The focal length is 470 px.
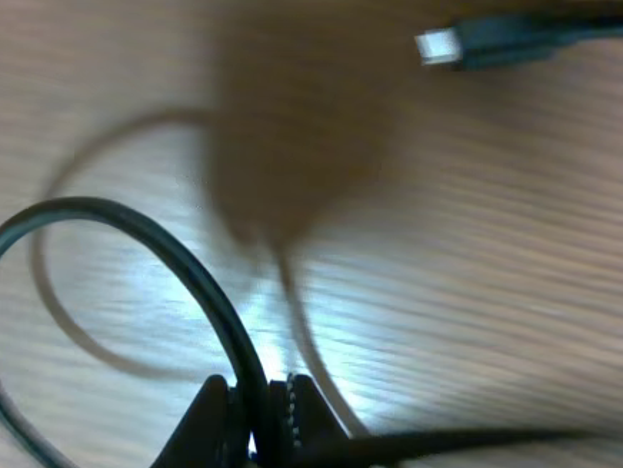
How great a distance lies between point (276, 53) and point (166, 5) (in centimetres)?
2.8

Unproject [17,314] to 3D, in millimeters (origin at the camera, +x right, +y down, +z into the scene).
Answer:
(-85, 23, 126)

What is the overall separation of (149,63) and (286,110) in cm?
3.5

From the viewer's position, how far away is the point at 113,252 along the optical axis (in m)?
0.120

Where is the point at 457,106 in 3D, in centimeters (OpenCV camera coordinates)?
(3.4, -3.0, 11.5)

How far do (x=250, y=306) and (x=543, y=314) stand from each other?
3.10 inches

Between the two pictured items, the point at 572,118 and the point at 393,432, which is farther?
the point at 393,432

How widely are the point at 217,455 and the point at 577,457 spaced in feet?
0.406

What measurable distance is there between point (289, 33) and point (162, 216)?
55 millimetres

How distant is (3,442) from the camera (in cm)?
13.8

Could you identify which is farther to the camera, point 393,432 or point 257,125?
point 393,432

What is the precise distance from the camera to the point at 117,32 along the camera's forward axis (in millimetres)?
106

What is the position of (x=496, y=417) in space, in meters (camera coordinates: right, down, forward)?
(0.053, 0.053, 0.140)

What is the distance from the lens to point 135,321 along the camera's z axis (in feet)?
0.416

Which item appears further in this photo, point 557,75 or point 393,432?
point 393,432

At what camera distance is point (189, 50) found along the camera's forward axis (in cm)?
10.8

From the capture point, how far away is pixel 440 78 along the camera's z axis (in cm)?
11.2

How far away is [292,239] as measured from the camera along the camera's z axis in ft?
0.401

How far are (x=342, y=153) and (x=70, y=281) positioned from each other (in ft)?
0.268

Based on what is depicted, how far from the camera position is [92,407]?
0.443ft

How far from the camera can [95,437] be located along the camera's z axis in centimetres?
13.8
